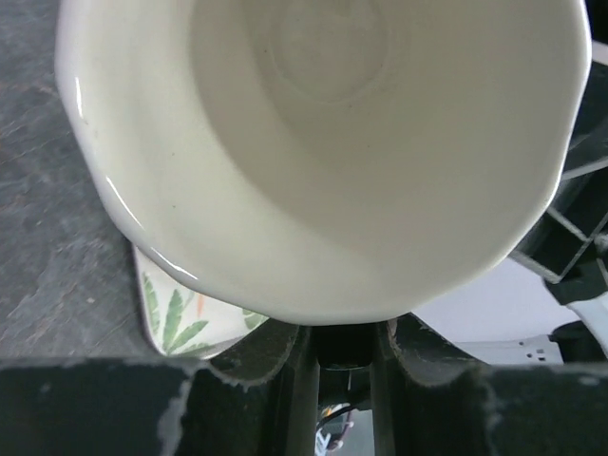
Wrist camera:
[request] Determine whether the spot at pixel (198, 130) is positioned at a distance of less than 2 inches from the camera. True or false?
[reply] False.
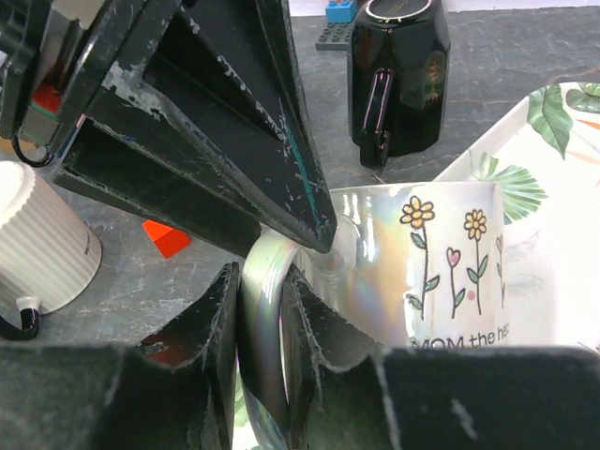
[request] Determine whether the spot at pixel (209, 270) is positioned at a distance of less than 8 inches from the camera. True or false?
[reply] False.
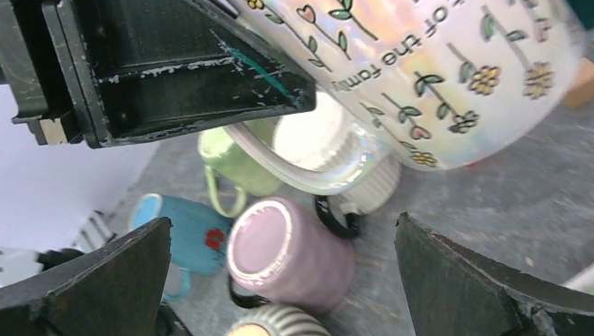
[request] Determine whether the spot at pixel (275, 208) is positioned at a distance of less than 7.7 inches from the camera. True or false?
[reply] False.
